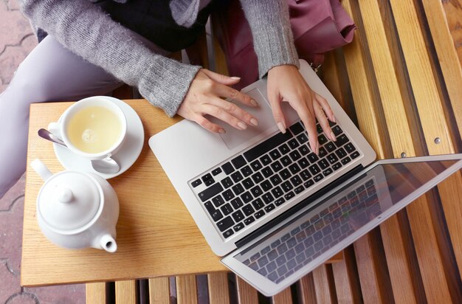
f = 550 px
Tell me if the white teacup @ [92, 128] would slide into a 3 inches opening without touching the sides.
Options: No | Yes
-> No
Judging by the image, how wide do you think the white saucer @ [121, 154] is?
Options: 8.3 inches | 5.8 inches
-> 5.8 inches
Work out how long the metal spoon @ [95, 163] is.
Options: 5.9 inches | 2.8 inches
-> 5.9 inches
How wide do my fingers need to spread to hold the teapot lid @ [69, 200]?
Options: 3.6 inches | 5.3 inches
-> 3.6 inches
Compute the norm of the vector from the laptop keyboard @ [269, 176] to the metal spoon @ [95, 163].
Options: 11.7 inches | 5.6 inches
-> 11.7 inches
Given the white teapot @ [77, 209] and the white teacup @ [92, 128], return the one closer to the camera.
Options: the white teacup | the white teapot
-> the white teapot
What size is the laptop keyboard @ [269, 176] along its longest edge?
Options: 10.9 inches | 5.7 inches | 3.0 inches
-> 10.9 inches
